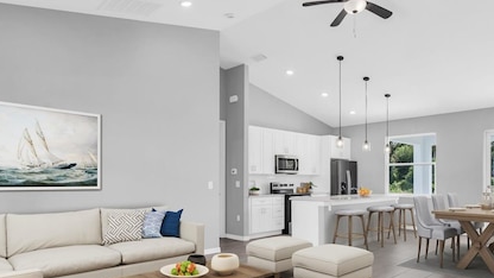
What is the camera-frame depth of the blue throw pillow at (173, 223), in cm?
459.8
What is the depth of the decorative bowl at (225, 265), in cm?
304.7
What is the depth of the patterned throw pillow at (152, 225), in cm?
450.0
